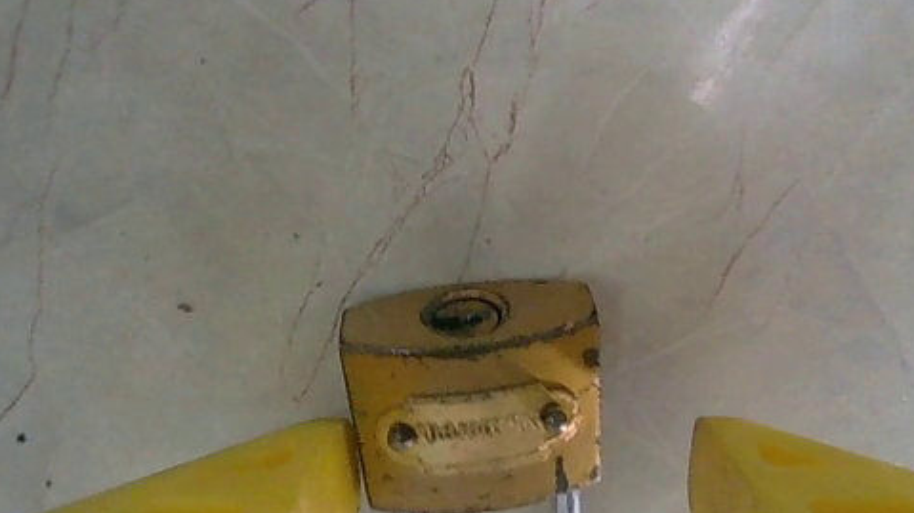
Report the brass padlock at [472, 397]'s offset above or below the gripper's aim line in the end effector's frame.
Answer:
0.5 inches up
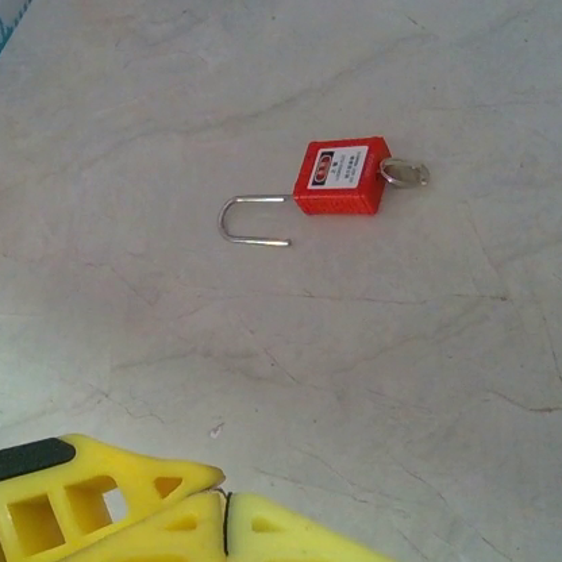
Report the red padlock at [341, 179]'s offset above or below the gripper's aim line in the end effector's frame.
Answer:
0.6 inches up
